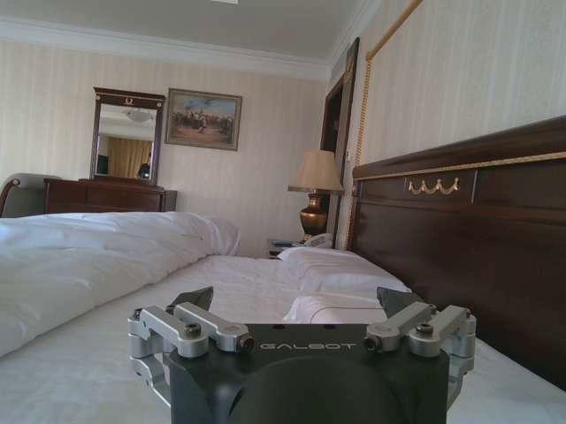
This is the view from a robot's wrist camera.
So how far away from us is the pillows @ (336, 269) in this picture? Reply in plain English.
The range from the camera to the pillows @ (336, 269) is 4.5 feet.
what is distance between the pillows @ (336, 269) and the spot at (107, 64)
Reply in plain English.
The direct distance between the pillows @ (336, 269) and the spot at (107, 64) works out to 11.3 feet.
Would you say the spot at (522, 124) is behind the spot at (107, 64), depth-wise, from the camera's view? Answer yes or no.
No
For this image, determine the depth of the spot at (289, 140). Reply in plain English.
Judging by eye, the spot at (289, 140) is 12.1 feet from the camera.
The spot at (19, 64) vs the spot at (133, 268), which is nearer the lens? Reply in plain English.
Measured from the camera, the closer of the spot at (19, 64) and the spot at (133, 268) is the spot at (133, 268).
